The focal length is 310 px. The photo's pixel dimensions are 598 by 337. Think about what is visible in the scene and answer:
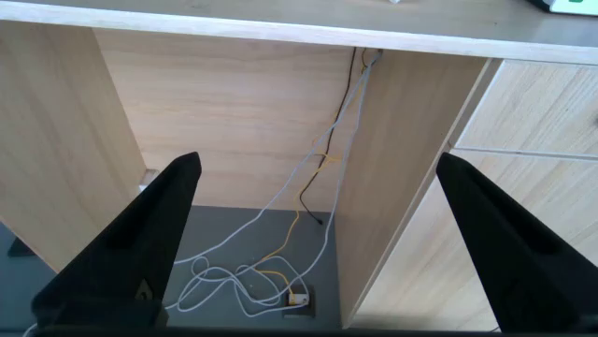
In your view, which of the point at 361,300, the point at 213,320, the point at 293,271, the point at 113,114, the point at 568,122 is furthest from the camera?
the point at 293,271

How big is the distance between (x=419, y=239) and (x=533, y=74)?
1.113ft

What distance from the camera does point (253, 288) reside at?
3.717 feet

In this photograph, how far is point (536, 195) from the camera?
49.7cm

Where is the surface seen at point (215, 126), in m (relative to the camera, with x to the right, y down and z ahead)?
(-0.283, -0.162, 1.047)

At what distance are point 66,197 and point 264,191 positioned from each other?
649mm

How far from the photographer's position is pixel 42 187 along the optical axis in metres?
0.717

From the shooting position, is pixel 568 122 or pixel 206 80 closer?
pixel 568 122

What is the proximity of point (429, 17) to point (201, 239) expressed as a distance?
111.5 centimetres

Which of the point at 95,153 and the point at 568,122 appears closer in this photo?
the point at 568,122

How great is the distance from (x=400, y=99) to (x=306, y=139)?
470 mm

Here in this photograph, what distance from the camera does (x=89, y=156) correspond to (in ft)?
2.819

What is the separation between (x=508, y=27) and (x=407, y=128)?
0.821 feet

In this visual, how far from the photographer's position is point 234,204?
4.394ft

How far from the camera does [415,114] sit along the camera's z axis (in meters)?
0.559

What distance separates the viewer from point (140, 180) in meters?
1.141

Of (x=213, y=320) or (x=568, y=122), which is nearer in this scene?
(x=568, y=122)

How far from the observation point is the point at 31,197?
2.270 feet

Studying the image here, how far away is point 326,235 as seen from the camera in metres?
1.269

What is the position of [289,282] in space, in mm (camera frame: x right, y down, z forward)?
(-45, 380, 1152)

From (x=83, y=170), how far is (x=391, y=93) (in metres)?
0.801

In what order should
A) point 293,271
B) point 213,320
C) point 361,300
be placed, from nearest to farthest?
point 361,300 < point 213,320 < point 293,271

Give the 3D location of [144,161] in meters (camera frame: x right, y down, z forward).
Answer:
(-0.576, -0.055, 1.166)
